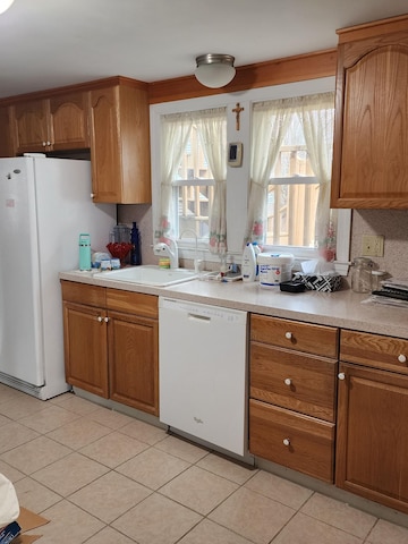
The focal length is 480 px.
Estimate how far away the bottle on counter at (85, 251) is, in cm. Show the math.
Edge pixels: (84, 233), (85, 270)
Real size ≈ 26.1 cm
Apparent size = √((85 − 84)² + (270 − 233)²) = 37 px
Distance from the camera = focal length × real size / apparent size = 480 × 26.1 / 37 = 338.6 cm
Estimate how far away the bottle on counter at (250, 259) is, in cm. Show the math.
Edge pixels: (252, 242), (248, 281)
Real size ≈ 23.4 cm
Apparent size = √((252 − 248)² + (281 − 242)²) = 39 px
Distance from the camera = focal length × real size / apparent size = 480 × 23.4 / 39 = 288.0 cm
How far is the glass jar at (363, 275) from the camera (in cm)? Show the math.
Edge pixels: (362, 256), (362, 293)
Real size ≈ 19.4 cm
Apparent size = 293 − 256 = 37 px
Distance from the camera = focal length × real size / apparent size = 480 × 19.4 / 37 = 251.7 cm
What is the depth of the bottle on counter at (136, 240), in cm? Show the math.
Edge pixels: (136, 221), (135, 265)
Real size ≈ 33.1 cm
Apparent size = √((136 − 135)² + (265 − 221)²) = 44 px
Distance from the camera = focal length × real size / apparent size = 480 × 33.1 / 44 = 361.1 cm
